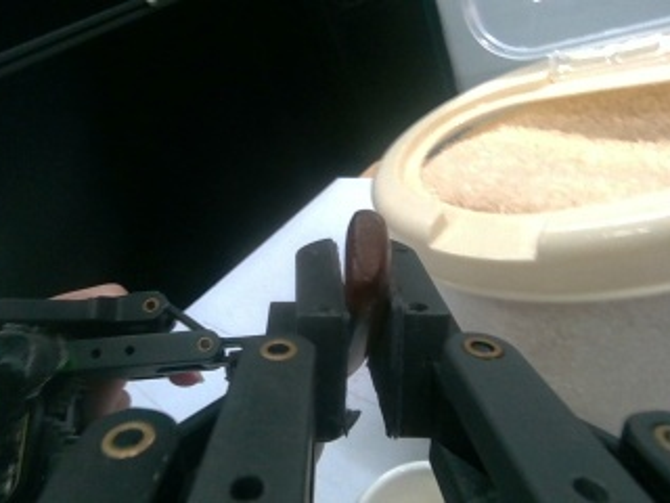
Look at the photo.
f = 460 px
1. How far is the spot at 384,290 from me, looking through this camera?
About 8.7 cm
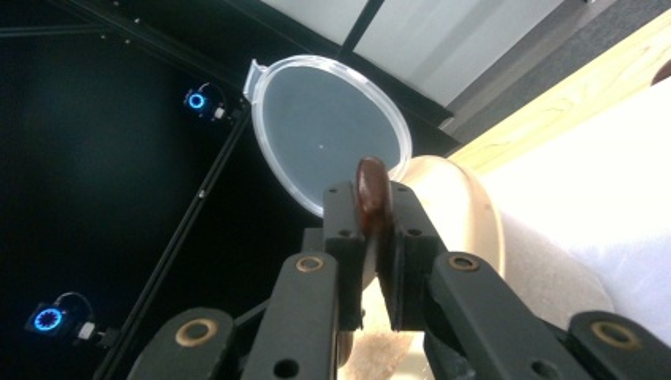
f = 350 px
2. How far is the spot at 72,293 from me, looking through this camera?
About 100.3 cm
